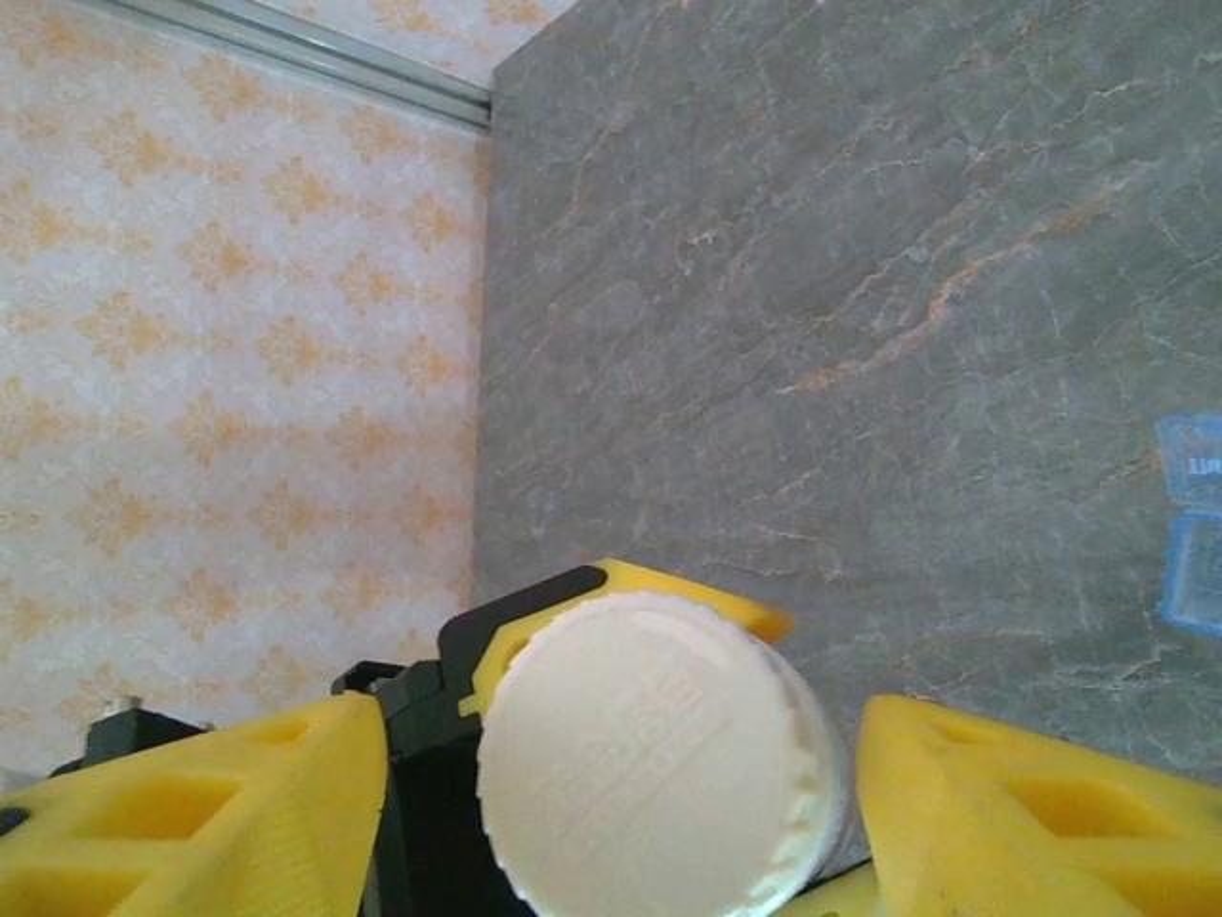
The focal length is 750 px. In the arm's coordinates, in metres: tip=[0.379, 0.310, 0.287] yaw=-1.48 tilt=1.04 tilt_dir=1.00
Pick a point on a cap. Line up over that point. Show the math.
Cap: pixel (650, 765)
Where the gripper would land: (642, 728)
Gap right in the picture ≈ 0.001 m
Gap up in the picture ≈ -0.004 m
Picture right, in the arm's axes = (cos(yaw), sin(yaw)) = (cos(-1.48), sin(-1.48)) = (0.091, -0.996)
Picture up, in the arm's axes = (-sin(yaw), cos(yaw)) = (0.996, 0.091)
Move = gap right * picture right + gap up * picture up = 0.001 * (0.091, -0.996) + (-0.004) * (0.996, 0.091) = (-0.004, -0.001) m
Target = tip + move = (0.379, 0.310) + (-0.004, -0.001) = (0.375, 0.309) m
Distance to move = sqrt((-0.004)^2 + (-0.001)^2) = 0.004 m
Lined up before moving (within 0.02 m)? 0.004 < 0.02, so yes
